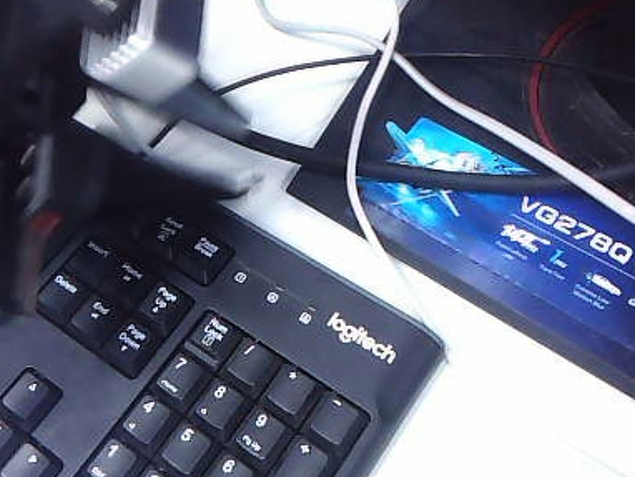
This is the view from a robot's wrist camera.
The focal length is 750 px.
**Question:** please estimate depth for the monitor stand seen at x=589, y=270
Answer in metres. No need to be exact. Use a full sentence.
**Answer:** In camera coordinates, the monitor stand seen at x=589, y=270 has a depth of 0.30 m.

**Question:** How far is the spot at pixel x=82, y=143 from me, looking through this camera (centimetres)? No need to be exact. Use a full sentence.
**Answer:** The range from the camera to the spot at pixel x=82, y=143 is 25 cm.

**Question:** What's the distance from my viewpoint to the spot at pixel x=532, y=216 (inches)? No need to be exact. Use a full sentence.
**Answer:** In this image, the depth of the spot at pixel x=532, y=216 is roughly 12 in.

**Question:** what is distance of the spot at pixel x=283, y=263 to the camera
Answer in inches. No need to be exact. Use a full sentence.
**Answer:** From where the picture was taken, the spot at pixel x=283, y=263 is about 12 in away.

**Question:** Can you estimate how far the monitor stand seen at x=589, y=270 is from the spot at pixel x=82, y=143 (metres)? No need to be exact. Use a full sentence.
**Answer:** As the crow flies, the spot at pixel x=82, y=143 to the monitor stand seen at x=589, y=270 is 0.20 m.

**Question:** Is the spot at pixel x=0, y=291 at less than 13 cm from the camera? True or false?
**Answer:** false

